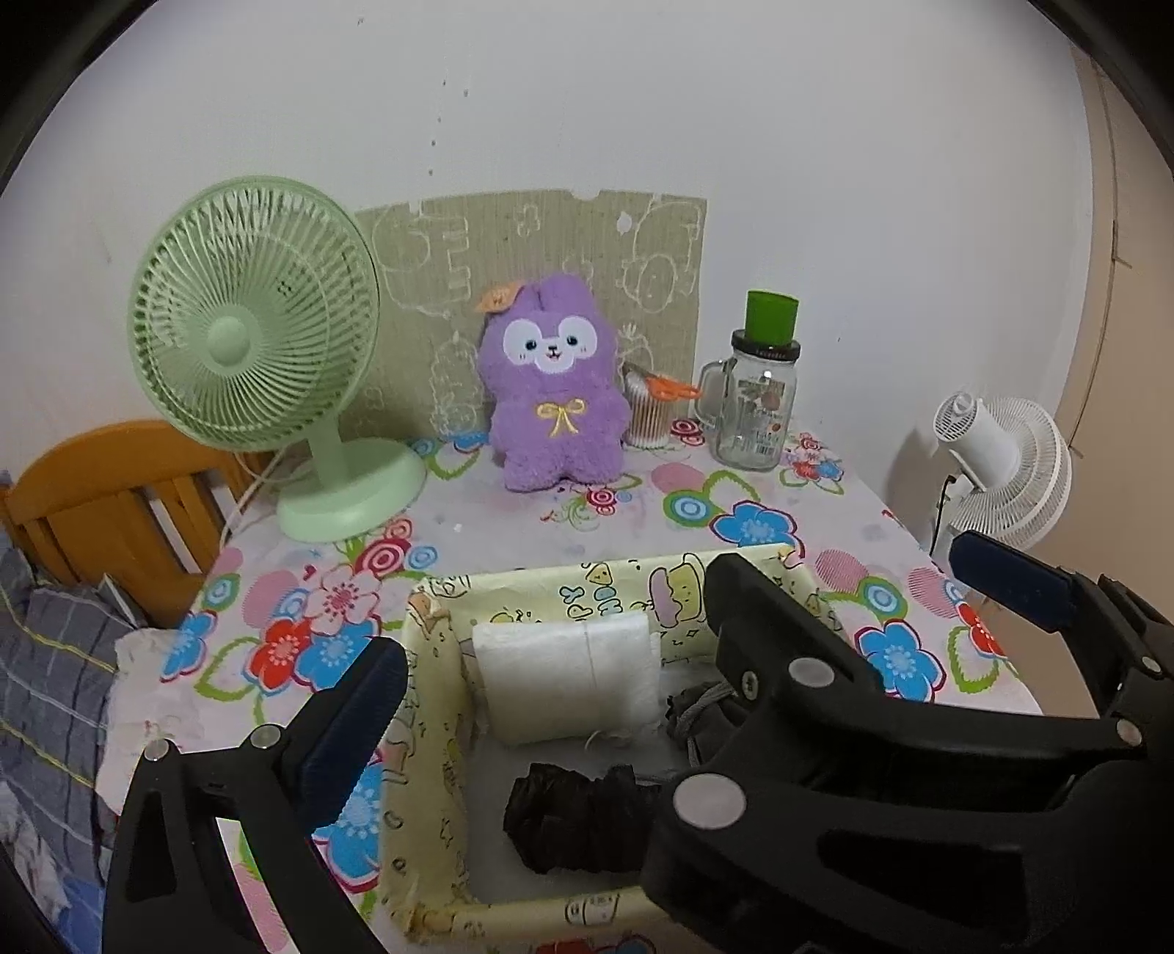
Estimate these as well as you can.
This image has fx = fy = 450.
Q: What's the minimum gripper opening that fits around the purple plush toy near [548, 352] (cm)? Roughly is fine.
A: 12 cm
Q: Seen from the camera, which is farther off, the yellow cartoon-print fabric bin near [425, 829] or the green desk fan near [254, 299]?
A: the green desk fan
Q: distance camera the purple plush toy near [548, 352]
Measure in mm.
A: 407 mm
